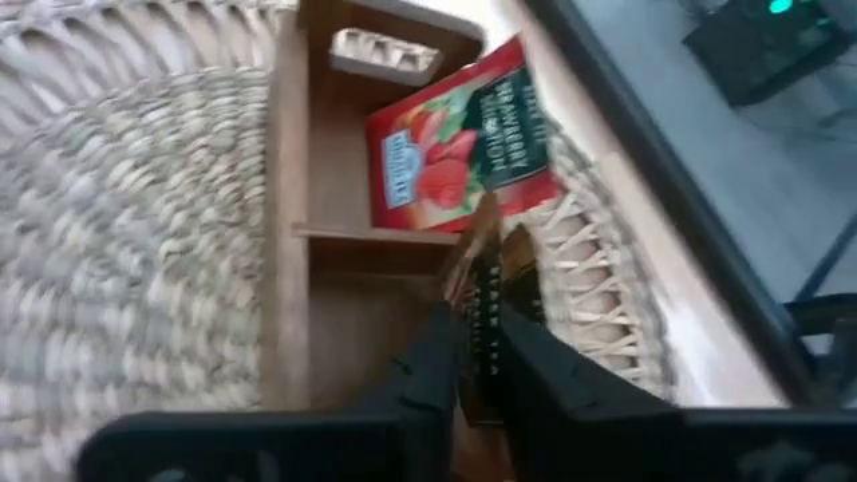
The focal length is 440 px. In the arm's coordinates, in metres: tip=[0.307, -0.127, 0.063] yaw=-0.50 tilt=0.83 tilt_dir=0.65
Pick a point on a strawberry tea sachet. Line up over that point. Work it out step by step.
Strawberry tea sachet: pixel (457, 138)
Spot straight below the gripper: (378, 354)
Offset right in the image ~ 0.011 m
Offset up in the image ~ 0.074 m
Image right, in the arm's axes = (cos(yaw), sin(yaw)) = (cos(-0.50), sin(-0.50)) = (0.878, -0.479)
Image up, in the arm's axes = (-sin(yaw), cos(yaw)) = (0.479, 0.878)
Move = offset right * image right + offset up * image up = 0.011 * (0.878, -0.479) + 0.074 * (0.479, 0.878) = (0.045, 0.060) m
Target = tip + move = (0.307, -0.127) + (0.045, 0.060) = (0.352, -0.067) m
Distance to move = sqrt(0.045**2 + 0.060**2) = 0.075 m
Lined up already (within 0.02 m)? 0.075 >= 0.02, so no
